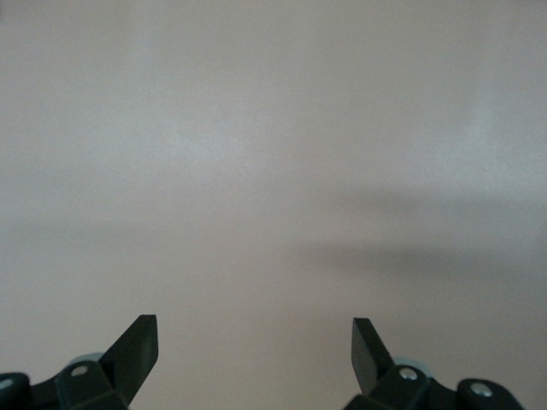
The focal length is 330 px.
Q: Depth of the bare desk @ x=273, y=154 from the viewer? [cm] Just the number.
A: 49.7
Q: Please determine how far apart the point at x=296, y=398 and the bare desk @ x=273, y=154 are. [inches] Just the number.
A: 15.5
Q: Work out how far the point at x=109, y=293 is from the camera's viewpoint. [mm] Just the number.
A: 535
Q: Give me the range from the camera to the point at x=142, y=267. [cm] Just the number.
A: 52.7
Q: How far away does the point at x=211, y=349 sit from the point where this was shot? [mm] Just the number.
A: 535
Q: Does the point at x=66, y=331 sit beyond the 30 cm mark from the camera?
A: Yes
